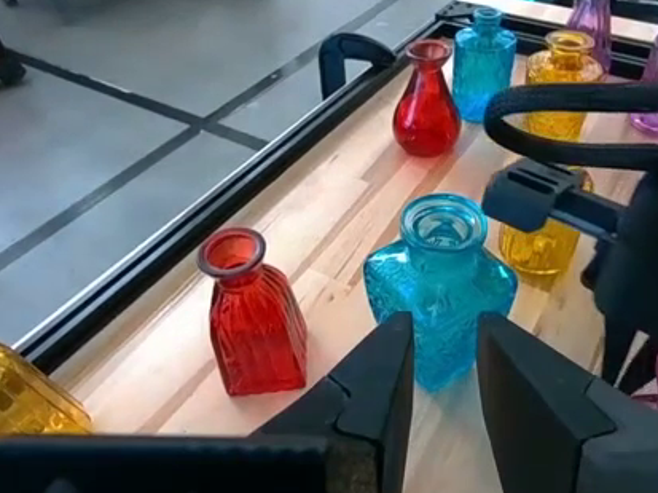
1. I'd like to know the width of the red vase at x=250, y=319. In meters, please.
I'd estimate 0.052 meters.
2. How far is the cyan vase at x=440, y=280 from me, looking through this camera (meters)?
0.271 meters, roughly.
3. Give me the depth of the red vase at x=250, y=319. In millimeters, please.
I'd say 297 millimeters.
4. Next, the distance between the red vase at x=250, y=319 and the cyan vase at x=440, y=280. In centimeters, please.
About 11.3 centimeters.
